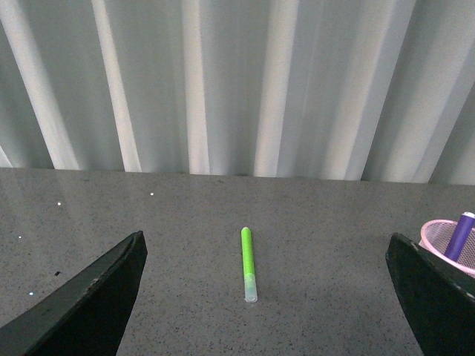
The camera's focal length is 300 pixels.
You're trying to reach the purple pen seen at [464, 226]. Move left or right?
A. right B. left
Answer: A.
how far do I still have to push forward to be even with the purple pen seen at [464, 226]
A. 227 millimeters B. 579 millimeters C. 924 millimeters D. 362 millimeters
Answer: A.
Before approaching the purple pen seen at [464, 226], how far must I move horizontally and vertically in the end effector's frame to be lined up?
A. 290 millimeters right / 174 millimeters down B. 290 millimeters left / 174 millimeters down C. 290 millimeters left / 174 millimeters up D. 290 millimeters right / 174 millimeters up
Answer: A.
